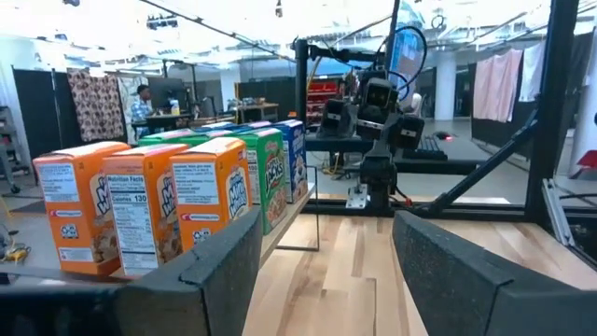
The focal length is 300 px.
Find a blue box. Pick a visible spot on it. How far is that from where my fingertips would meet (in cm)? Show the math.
Where the fingertips would meet: at (329, 223), depth ~ 11.0 cm
Blue box: at (291, 127), depth ~ 46.0 cm
Ahead = object depth - fingertip depth = 46.0 - 11.0 = 35.0 cm
Right of the fingertips ~ -2.5 cm
Down from the fingertips ~ -8.5 cm
Total distance = sqrt(ahead**2 + right**2 + down**2) = sqrt(35.0**2 + (-2.5)**2 + (-8.5)**2) = 36.1 cm
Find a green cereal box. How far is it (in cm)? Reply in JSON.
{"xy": [262, 139], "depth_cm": 35.8}
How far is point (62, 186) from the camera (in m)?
0.268
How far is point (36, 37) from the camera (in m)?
4.353
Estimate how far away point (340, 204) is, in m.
0.857
